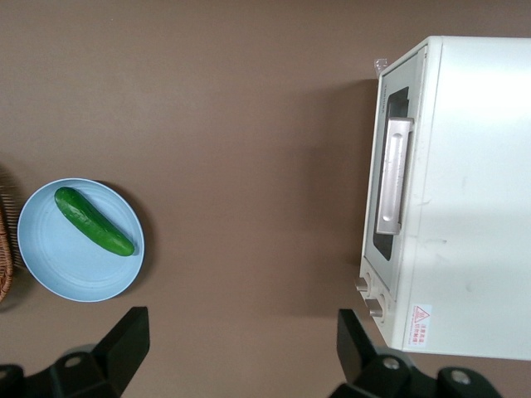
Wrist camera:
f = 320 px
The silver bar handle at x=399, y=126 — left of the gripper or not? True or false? False.
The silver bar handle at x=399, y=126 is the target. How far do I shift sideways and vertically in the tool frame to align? Right by 0.154 m, up by 0.108 m.
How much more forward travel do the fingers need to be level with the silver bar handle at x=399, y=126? 0.216 m.
